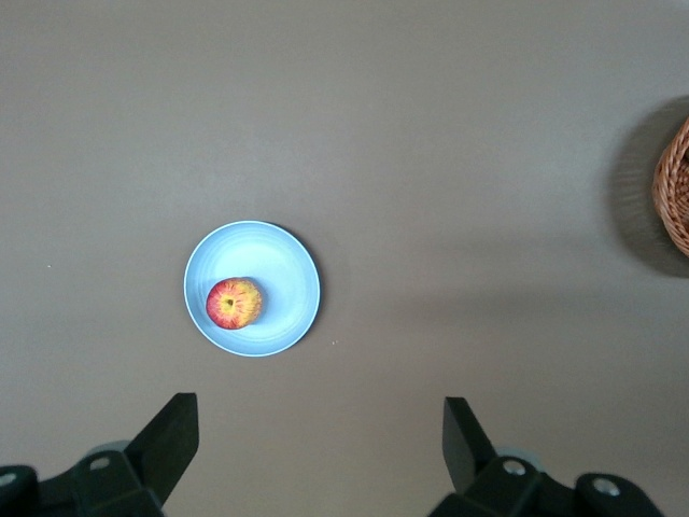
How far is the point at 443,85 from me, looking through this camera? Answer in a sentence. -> From where the picture was taken, the point at 443,85 is about 57.2 centimeters away.
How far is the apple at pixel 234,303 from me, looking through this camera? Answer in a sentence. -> From where the picture was taken, the apple at pixel 234,303 is about 56.2 centimeters away.
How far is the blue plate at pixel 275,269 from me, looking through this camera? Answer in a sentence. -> From where the picture was taken, the blue plate at pixel 275,269 is about 61.3 centimeters away.
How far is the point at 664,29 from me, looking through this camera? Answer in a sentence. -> From where the picture was taken, the point at 664,29 is about 54.9 centimeters away.
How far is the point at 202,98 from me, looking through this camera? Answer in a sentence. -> From where the picture was taken, the point at 202,98 is about 59.3 centimeters away.
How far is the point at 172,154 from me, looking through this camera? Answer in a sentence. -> From where the picture was taken, the point at 172,154 is about 60.5 centimeters away.
